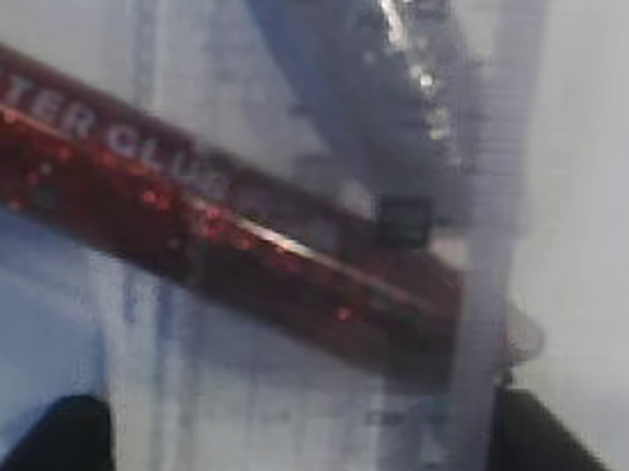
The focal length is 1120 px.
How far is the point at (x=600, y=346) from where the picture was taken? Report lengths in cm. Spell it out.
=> Twelve centimetres
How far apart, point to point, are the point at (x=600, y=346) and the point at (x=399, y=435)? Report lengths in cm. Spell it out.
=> Three centimetres
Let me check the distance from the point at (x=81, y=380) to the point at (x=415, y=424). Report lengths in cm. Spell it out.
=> Four centimetres
